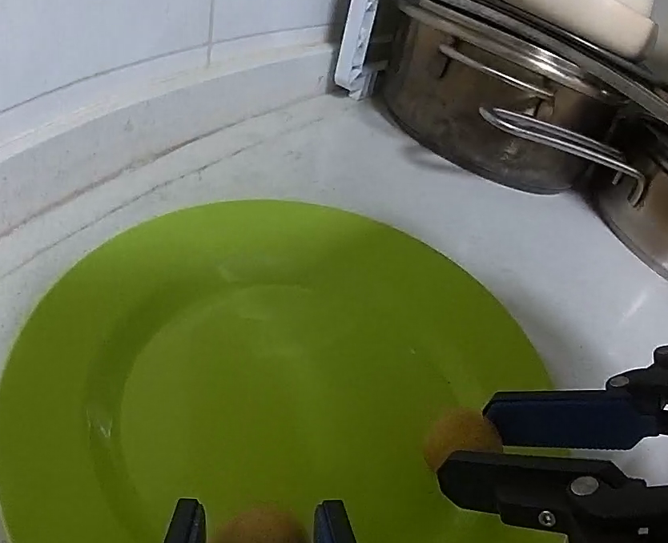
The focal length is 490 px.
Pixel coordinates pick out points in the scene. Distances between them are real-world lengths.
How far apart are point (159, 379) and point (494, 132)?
28.5cm

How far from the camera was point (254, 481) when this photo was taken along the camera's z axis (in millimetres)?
154

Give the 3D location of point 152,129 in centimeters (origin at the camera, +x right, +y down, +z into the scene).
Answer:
(-10.7, -9.2, 28.2)

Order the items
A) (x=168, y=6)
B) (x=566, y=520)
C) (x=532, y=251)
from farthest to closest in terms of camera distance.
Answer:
(x=532, y=251), (x=168, y=6), (x=566, y=520)

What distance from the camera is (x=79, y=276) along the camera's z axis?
184 millimetres

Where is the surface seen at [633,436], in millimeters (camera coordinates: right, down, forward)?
(93, 43, 123)

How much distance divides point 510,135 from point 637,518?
30.5 cm

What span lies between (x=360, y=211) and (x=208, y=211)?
98 millimetres

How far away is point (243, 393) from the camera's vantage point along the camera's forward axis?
0.18 m

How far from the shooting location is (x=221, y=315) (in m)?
0.20

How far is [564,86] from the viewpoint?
30.1 centimetres

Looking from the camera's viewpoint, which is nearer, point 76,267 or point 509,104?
point 76,267

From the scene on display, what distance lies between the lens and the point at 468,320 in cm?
22.1

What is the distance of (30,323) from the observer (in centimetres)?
16.1

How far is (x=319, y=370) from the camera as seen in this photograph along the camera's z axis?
0.639 feet

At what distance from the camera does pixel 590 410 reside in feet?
0.43

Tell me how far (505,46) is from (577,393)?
0.25 meters

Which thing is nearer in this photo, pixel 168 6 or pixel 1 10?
pixel 1 10

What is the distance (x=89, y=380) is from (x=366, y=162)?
241mm

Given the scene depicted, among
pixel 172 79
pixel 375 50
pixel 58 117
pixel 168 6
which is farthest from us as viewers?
pixel 375 50

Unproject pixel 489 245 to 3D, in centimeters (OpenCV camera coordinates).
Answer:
(9.8, -2.0, 30.1)

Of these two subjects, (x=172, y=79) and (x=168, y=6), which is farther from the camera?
(x=172, y=79)

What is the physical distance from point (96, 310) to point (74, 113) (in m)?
0.13
